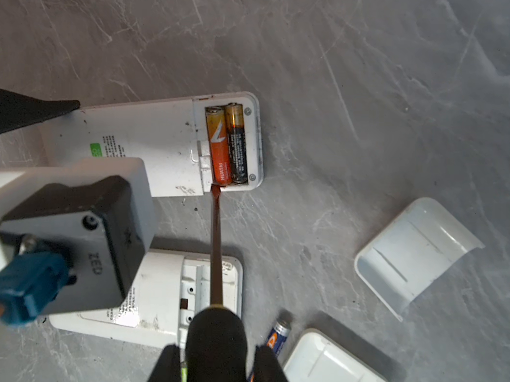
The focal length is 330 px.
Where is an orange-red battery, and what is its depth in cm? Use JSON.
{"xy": [217, 130], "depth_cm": 18.7}
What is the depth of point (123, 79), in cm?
23.6
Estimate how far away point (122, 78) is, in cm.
23.6
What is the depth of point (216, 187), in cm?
19.6
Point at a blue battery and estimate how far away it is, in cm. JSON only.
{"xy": [278, 335], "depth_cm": 18.8}
